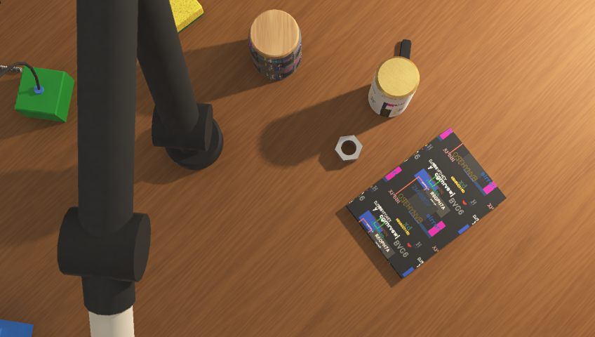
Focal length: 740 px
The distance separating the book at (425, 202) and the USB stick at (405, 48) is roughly 25.5 cm.
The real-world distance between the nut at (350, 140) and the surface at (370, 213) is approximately 12.0 cm.
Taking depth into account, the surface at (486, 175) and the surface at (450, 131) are 9.1 cm apart.
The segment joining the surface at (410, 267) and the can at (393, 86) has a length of 28.4 cm.
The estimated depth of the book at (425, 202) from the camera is 117.0 cm.
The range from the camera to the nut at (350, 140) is 118.4 cm.
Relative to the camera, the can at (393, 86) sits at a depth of 109.0 cm.
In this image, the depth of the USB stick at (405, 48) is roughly 121.6 cm.
